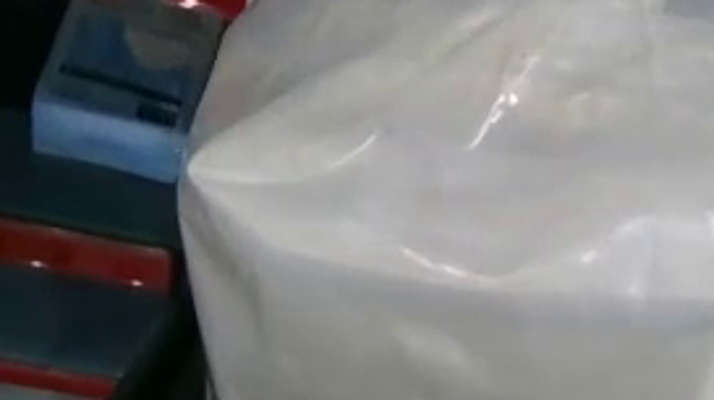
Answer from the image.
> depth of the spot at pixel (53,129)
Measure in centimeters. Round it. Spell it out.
seventy-three centimetres
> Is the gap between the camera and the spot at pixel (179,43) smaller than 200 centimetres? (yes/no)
yes
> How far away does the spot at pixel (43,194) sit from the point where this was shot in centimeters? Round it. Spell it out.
seventy-four centimetres
